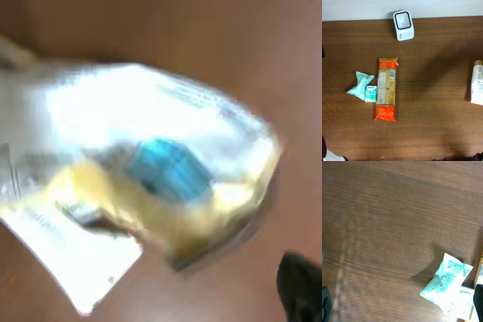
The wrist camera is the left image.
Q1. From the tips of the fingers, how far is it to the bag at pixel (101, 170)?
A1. It's 0.089 meters.

